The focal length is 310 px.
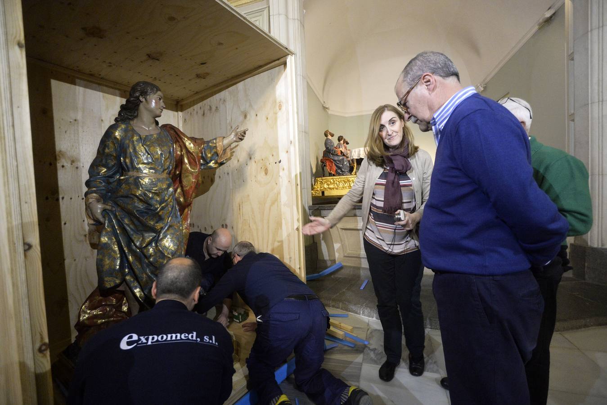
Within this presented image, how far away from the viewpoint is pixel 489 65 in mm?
8102

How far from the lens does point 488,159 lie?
0.95 m

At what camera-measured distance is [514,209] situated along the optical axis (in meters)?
0.95

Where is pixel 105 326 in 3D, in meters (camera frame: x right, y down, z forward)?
(-1.33, 0.84, 2.09)

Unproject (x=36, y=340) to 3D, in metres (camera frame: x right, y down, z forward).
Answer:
(-0.89, 0.46, 1.03)

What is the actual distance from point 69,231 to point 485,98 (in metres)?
2.91

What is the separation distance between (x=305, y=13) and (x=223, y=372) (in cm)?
789

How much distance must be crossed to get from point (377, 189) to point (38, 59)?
2.56 meters

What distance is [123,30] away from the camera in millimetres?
1956

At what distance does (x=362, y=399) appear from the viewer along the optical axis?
1.80 m

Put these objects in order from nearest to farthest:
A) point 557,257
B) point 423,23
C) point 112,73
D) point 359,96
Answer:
point 557,257 → point 112,73 → point 423,23 → point 359,96

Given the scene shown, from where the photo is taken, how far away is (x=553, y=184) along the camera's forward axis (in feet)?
4.61

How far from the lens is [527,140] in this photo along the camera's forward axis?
102 cm

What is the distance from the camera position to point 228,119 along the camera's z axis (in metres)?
2.82

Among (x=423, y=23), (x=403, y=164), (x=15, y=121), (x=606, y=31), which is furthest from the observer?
(x=423, y=23)

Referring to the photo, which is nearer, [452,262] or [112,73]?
[452,262]

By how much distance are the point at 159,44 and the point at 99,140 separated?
1.04 metres

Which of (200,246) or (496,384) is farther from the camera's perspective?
(200,246)

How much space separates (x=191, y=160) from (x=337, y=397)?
76.2 inches

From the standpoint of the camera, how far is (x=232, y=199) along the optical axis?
9.47 feet

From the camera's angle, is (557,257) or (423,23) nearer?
(557,257)

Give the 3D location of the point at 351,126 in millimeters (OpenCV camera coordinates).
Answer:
(1742, -2760, 11227)

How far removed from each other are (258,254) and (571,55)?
475 centimetres
